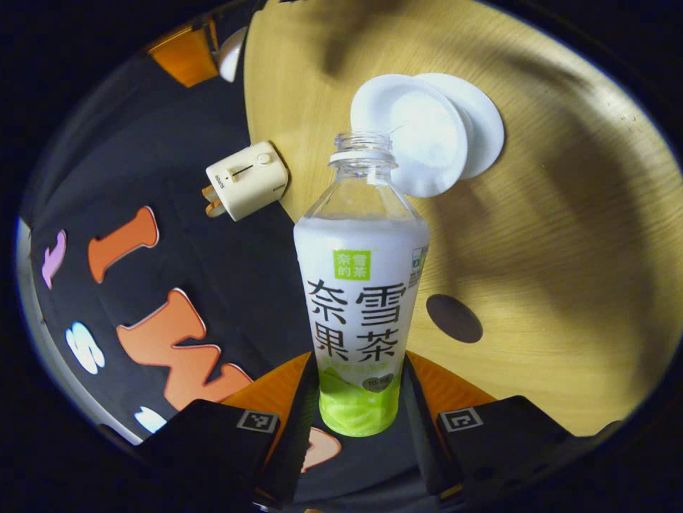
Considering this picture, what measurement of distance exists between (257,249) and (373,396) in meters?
0.56

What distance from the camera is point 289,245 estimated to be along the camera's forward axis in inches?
25.10

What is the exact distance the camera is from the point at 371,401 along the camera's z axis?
0.11 meters

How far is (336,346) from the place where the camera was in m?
0.10

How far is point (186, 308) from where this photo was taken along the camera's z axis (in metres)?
0.49

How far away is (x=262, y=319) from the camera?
55.3cm

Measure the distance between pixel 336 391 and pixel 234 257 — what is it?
0.55m

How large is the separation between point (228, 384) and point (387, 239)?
2.114ft

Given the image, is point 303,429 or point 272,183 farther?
point 272,183

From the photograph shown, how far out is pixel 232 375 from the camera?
1.578 ft

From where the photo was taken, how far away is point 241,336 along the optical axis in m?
0.52

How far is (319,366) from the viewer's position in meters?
0.12

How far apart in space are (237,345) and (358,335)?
553 millimetres

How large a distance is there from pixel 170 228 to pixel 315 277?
2.152ft

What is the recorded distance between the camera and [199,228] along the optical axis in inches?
21.78

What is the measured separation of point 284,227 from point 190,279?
0.32 m

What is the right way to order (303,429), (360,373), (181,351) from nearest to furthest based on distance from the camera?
(303,429), (360,373), (181,351)

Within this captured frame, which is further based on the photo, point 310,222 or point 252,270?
point 252,270

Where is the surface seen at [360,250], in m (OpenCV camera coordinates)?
(0.007, -0.002, 0.080)

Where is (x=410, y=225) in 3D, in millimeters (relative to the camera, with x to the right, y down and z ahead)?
(26, -14, 83)

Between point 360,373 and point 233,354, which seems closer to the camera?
point 360,373

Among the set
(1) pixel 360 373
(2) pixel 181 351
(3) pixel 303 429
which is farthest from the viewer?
(2) pixel 181 351

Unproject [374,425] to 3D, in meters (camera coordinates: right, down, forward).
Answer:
(0.020, 0.127, 0.110)
